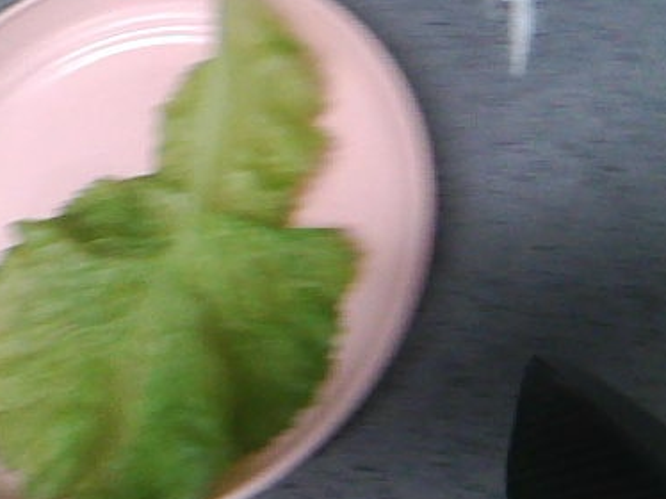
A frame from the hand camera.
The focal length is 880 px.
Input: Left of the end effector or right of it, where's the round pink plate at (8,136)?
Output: Left
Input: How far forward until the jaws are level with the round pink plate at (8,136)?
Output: 22.4 centimetres
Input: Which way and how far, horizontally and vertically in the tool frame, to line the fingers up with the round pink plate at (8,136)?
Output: 7.9 centimetres left, 2.7 centimetres down
